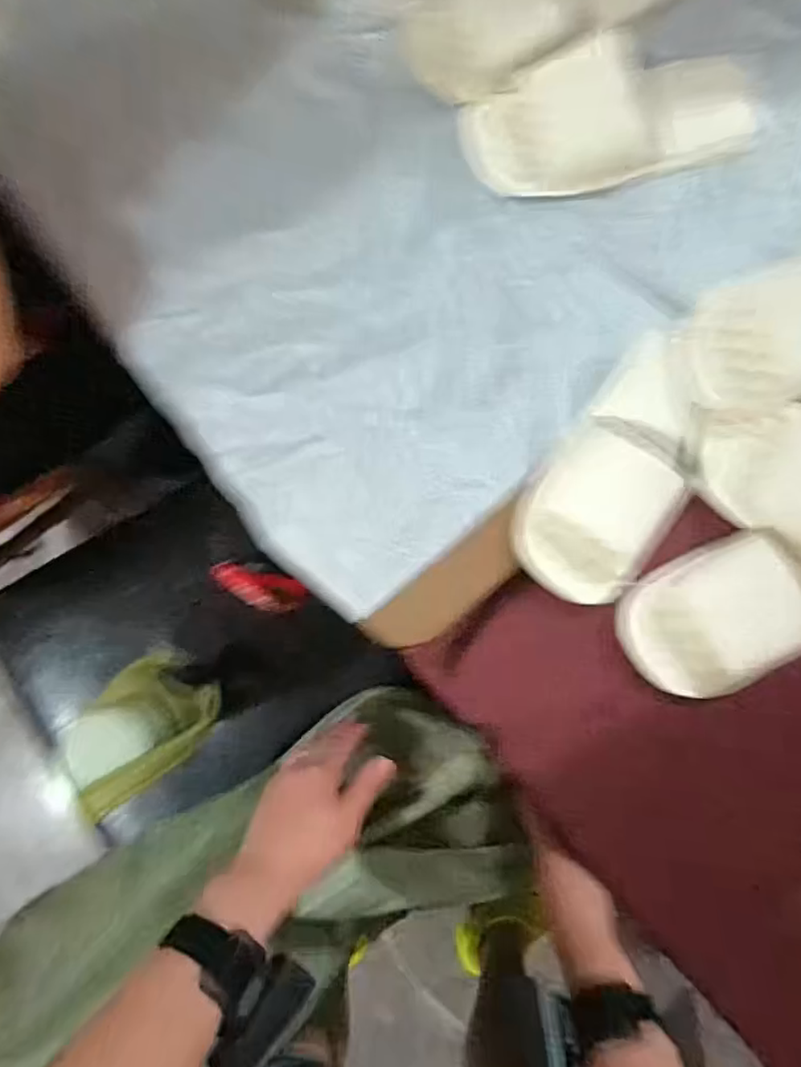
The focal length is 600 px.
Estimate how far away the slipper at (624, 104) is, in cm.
53.5
